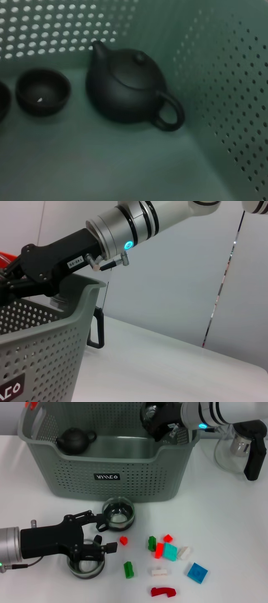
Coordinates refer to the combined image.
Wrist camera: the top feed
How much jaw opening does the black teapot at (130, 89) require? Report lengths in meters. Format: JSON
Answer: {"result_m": 0.085}
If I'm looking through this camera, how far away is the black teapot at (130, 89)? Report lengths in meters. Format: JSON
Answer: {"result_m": 0.385}
